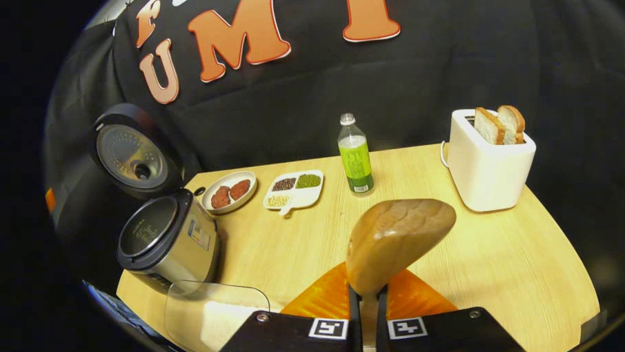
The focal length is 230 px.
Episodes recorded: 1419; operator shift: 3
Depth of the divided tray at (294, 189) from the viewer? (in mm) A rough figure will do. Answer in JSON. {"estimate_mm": 590}
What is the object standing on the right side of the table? It is a toaster with slices of bread in it.
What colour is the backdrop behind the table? Black
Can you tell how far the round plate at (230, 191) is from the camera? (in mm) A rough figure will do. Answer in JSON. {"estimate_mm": 678}
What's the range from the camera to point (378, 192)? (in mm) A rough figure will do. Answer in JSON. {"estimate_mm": 492}
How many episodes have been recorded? 1419 episodes
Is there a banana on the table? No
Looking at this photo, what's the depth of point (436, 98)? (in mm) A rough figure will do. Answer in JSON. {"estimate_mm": 544}
